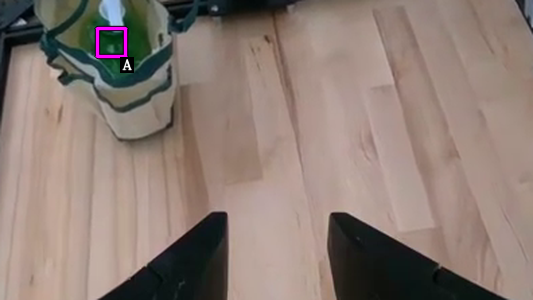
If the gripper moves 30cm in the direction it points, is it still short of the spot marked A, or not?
Yes

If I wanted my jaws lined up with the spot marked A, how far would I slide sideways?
Left 15.3cm

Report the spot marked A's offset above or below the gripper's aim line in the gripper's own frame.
Up 1.5cm

